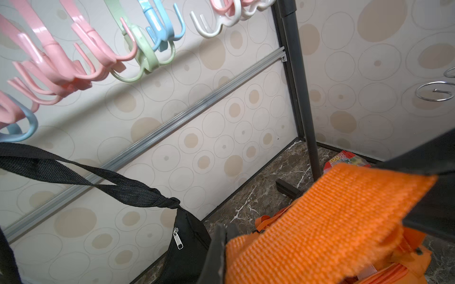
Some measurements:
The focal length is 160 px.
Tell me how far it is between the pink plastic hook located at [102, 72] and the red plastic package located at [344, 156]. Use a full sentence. The distance from the pink plastic hook located at [102, 72] to the red plastic package located at [344, 156] is 74.0 cm.
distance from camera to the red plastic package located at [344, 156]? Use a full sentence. From where the picture was taken, the red plastic package located at [344, 156] is about 60.7 cm away.
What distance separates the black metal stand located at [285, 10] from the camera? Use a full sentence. The black metal stand located at [285, 10] sits 26.2 cm from the camera.
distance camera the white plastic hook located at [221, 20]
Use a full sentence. The white plastic hook located at [221, 20] lies at roughly 22.0 cm from the camera.
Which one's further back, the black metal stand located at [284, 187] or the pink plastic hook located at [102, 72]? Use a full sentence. Between the black metal stand located at [284, 187] and the pink plastic hook located at [102, 72], the greater distance from the camera belongs to the black metal stand.
